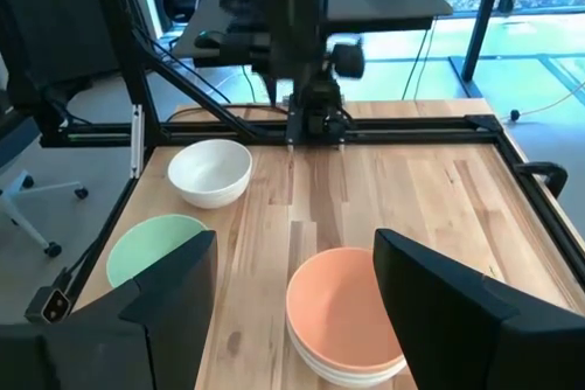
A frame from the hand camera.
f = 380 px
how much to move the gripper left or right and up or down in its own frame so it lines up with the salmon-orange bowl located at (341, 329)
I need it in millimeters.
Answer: 81 millimeters right, 259 millimeters down.
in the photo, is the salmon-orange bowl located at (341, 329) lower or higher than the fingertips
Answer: Lower.
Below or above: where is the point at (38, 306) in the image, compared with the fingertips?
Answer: Below.
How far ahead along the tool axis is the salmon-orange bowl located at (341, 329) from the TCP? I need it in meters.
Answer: 0.254 meters.
